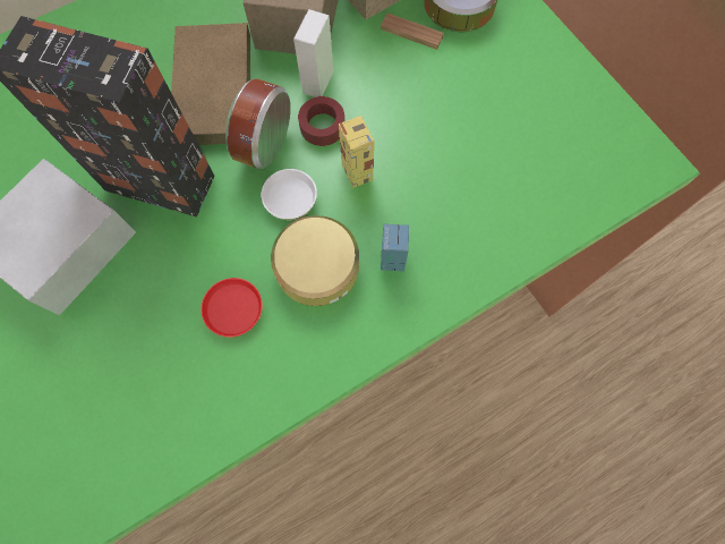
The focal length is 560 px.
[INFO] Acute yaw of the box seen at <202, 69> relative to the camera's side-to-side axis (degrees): 87
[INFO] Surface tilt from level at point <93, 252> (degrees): 90
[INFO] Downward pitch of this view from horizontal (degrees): 71
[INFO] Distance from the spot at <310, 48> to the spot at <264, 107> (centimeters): 8.2
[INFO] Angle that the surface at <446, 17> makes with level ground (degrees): 89
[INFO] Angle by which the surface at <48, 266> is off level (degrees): 1
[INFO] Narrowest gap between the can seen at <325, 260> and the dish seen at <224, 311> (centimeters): 2.1
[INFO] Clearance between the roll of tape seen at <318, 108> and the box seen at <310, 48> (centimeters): 1.0
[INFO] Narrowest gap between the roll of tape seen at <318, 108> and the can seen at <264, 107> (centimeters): 0.9
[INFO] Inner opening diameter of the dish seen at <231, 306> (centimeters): 5.7
